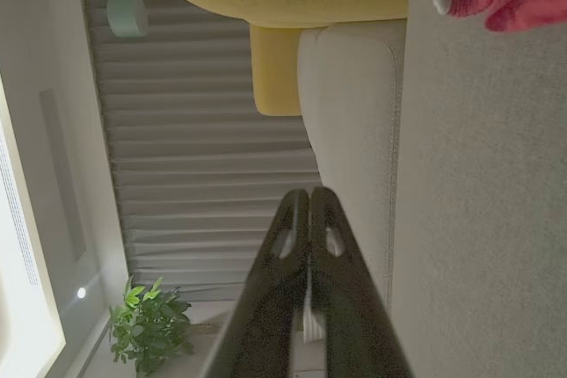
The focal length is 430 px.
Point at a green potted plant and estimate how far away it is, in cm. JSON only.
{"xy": [149, 330], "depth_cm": 358.8}
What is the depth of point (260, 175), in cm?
416.7
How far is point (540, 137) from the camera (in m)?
0.187
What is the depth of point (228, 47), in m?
3.794
